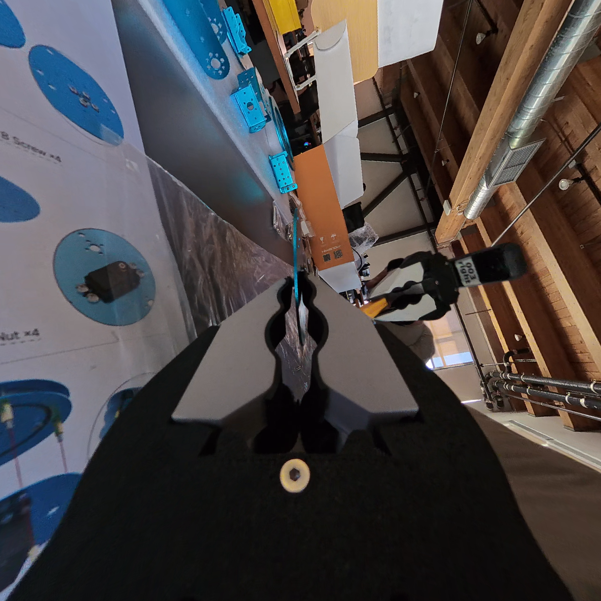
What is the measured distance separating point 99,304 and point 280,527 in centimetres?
9.6

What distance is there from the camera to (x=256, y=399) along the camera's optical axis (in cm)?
6.8

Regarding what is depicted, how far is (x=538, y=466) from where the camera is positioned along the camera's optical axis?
0.285 m

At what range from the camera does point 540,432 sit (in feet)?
12.128

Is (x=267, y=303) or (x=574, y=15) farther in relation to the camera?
(x=574, y=15)

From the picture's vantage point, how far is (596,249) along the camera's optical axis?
2926 millimetres

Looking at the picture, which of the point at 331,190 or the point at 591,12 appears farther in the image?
the point at 591,12

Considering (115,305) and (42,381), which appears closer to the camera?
(42,381)

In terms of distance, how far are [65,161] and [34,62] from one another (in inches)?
1.46

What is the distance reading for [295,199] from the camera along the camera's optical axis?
47.5cm

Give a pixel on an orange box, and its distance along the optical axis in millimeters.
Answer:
(321, 208), 558 millimeters

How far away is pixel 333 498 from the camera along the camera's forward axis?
47 mm

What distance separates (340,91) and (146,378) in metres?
0.715

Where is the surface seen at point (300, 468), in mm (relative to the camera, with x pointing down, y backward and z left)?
(35, -52, 0)

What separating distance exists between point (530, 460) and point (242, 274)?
38.7 cm

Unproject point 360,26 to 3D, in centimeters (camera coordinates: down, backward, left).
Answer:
(-105.0, -96.6, -23.0)

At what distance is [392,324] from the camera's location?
0.410 metres

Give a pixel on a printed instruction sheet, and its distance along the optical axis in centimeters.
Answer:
[71,201], 9.4 centimeters

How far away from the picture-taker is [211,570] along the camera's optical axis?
0.039m

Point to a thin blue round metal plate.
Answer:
(296, 240)
